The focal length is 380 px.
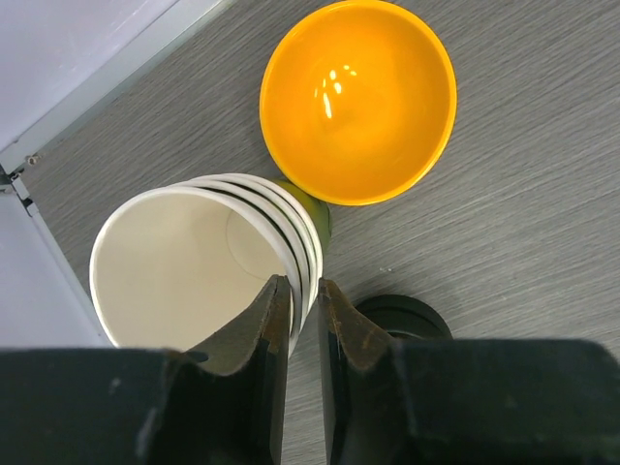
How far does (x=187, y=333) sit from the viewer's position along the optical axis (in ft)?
0.62

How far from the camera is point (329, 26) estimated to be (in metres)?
0.21

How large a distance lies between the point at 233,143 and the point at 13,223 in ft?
0.97

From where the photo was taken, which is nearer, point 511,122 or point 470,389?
point 470,389

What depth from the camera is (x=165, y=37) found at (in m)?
0.31

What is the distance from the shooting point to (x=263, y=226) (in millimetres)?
146

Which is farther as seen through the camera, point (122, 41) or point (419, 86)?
point (122, 41)

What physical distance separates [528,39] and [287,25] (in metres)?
0.16

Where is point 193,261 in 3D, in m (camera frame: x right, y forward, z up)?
(-0.064, 0.206, -0.014)

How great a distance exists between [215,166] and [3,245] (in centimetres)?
27.1

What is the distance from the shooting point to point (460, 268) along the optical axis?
275 millimetres

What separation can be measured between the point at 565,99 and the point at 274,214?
20.4 centimetres

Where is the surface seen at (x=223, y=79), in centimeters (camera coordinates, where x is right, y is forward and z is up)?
(-6.7, 29.1, 11.9)

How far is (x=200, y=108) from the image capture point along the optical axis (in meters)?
0.30

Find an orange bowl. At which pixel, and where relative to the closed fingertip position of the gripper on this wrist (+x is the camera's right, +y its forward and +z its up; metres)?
(358, 97), offset (0.035, 0.099, 0.108)

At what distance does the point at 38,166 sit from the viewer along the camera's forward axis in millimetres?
358

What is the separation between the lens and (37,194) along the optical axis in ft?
1.20

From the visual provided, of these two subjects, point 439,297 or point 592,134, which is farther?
point 439,297
